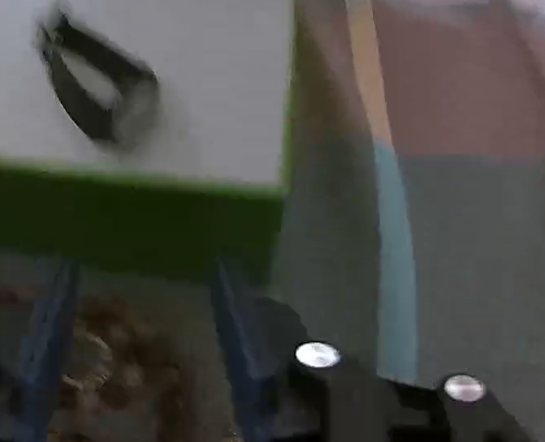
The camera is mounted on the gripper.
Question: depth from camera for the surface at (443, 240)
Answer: ~208 mm

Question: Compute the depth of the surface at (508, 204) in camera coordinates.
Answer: ~218 mm

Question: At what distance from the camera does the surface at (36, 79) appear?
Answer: ~231 mm

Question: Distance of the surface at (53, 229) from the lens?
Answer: ~161 mm

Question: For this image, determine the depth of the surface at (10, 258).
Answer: ~187 mm

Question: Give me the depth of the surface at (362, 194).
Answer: ~211 mm

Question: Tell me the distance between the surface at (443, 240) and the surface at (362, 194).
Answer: ~41 mm

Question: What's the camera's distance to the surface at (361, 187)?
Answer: ~212 mm

